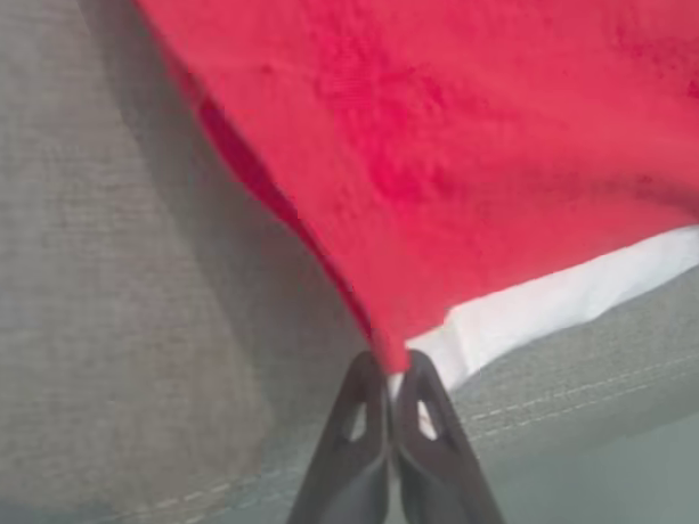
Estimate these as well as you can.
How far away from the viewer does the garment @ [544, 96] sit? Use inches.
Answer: Roughly 6.2 in.
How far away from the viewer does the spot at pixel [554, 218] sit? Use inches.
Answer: Roughly 6.1 in.
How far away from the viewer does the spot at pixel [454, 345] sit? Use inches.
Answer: Roughly 5.3 in.
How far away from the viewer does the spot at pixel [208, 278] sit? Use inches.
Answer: Roughly 5.3 in.
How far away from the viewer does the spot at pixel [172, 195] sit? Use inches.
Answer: Roughly 5.3 in.
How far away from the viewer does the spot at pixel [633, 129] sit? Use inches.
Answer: Roughly 6.6 in.
